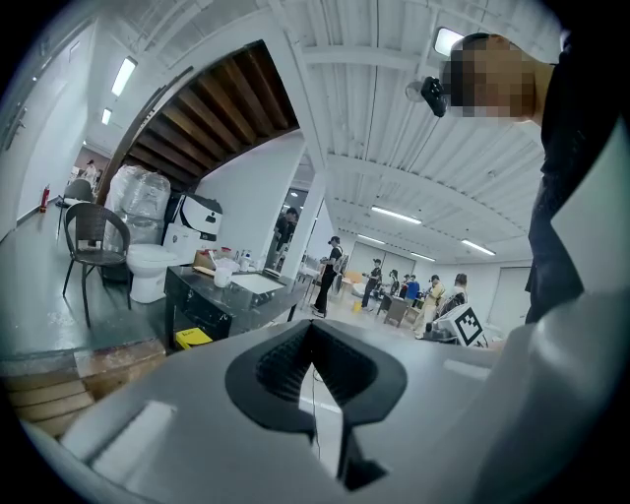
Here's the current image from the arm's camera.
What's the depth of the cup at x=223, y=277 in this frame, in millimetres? 637 millimetres
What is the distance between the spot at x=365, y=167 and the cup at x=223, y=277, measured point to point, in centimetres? 251.3 centimetres
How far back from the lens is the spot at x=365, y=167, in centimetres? 220.5 centimetres
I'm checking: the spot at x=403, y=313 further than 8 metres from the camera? no
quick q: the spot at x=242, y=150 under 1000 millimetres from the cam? no
